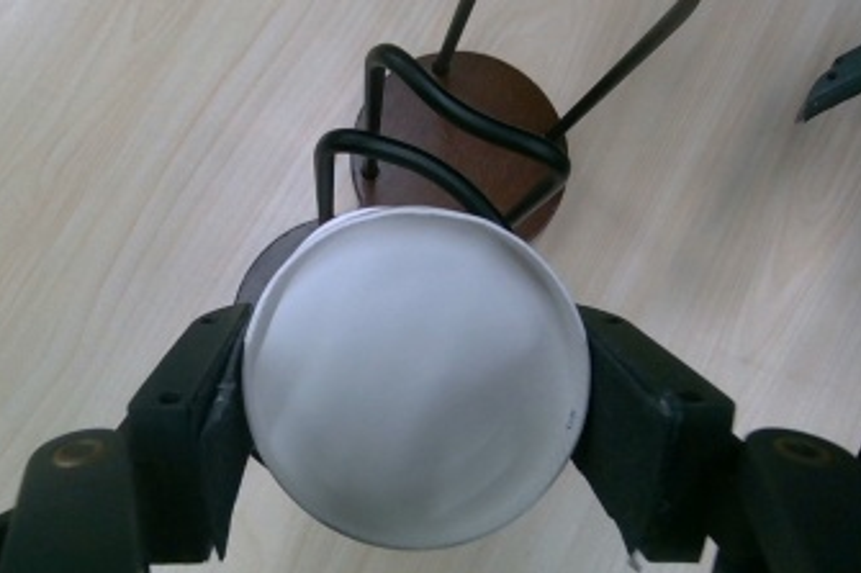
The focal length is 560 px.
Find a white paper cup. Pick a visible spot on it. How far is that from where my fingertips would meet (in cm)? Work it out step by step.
Where the fingertips would meet: pixel (400, 345), depth ≈ 11.4 cm
White paper cup: pixel (417, 363), depth ≈ 8.5 cm
Forward = object depth − fingertip depth = 8.5 − 11.4 = -2.9 cm
Right of the fingertips ≈ 0.0 cm
Down from the fingertips ≈ 0.1 cm
Distance = √(forward² + right² + down²) = √((-2.9)² + 0.0² + 0.1²) = 2.9 cm
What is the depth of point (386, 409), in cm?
8.5
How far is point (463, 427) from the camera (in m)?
0.084
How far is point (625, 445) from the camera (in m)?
0.078
